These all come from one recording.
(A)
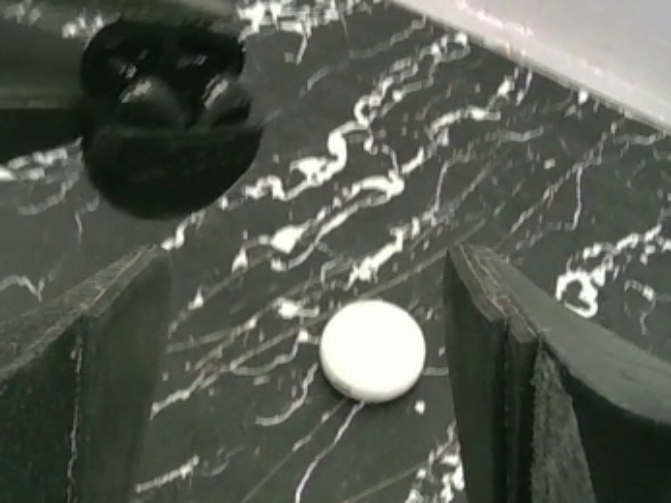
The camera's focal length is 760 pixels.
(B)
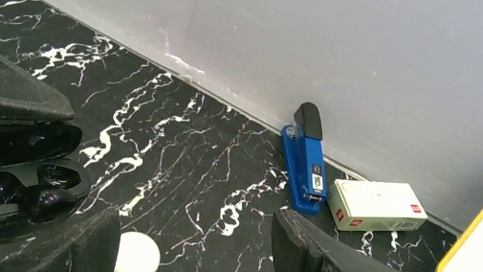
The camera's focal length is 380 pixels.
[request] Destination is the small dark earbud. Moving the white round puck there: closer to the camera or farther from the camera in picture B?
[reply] Closer
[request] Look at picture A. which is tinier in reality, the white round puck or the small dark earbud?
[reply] The small dark earbud
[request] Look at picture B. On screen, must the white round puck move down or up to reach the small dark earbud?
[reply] Up
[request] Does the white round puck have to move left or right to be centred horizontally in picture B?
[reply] Right
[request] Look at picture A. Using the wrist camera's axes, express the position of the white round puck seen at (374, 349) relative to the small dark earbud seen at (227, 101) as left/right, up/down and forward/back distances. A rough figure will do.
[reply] Right by 44 mm, down by 100 mm, forward by 149 mm
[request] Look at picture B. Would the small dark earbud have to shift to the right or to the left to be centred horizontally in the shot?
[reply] Right
